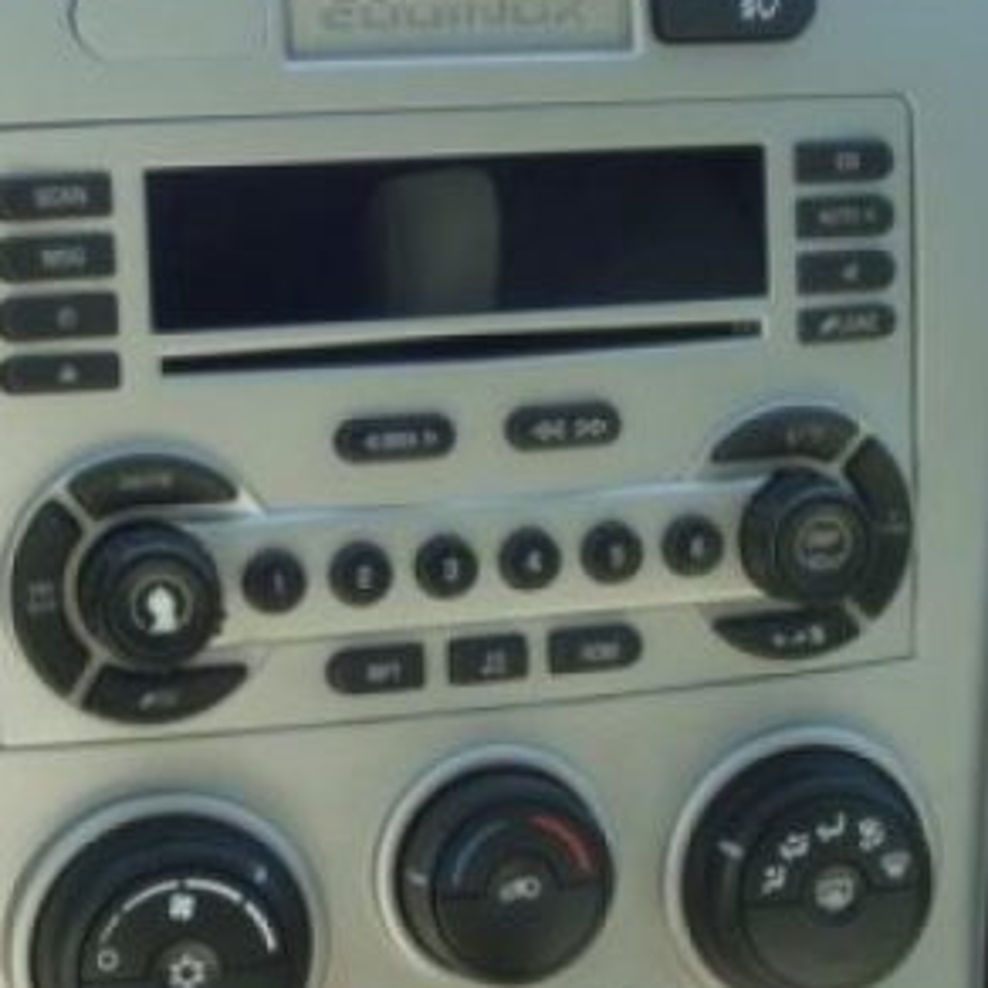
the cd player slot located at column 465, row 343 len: 12.5 centimetres
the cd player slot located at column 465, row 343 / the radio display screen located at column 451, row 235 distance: 2.3 centimetres
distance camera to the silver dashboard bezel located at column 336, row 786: 93.9 centimetres
